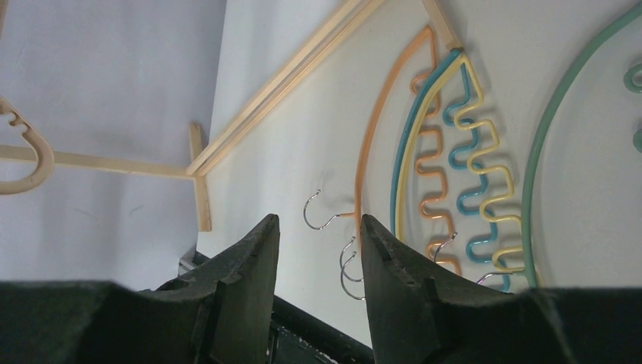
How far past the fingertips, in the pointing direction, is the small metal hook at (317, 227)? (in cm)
17.0 cm from the fingertips.
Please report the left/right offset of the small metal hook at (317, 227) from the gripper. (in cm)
0.7 cm to the left, approximately.
